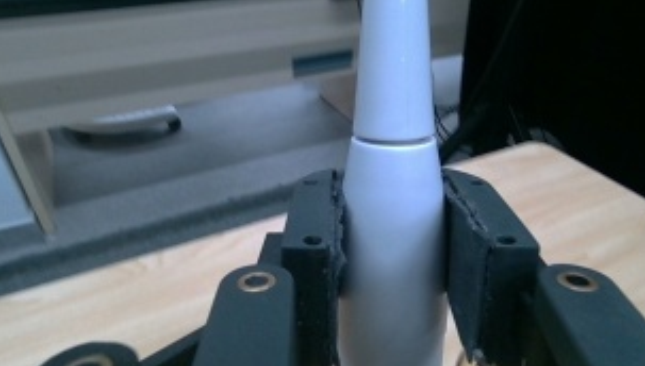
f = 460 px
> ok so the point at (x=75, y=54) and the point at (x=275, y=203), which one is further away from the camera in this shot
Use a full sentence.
Ranking the point at (x=75, y=54) and the point at (x=275, y=203) by depth, the farther comes out as the point at (x=275, y=203).
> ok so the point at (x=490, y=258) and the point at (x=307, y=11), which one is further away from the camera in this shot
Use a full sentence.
Ranking the point at (x=490, y=258) and the point at (x=307, y=11) by depth, the farther comes out as the point at (x=307, y=11).
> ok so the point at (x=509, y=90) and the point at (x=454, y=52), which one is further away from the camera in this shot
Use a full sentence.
Ranking the point at (x=509, y=90) and the point at (x=454, y=52) by depth, the farther comes out as the point at (x=454, y=52).
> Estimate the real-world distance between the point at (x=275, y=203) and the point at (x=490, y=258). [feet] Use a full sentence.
Going straight from the point at (x=275, y=203) to the point at (x=490, y=258) covers 4.4 feet.
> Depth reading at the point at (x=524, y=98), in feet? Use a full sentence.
The distance from the camera to the point at (x=524, y=98) comes out to 4.3 feet.
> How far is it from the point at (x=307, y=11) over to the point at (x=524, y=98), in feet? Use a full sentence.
distance from the point at (x=307, y=11) to the point at (x=524, y=98) is roughly 2.2 feet
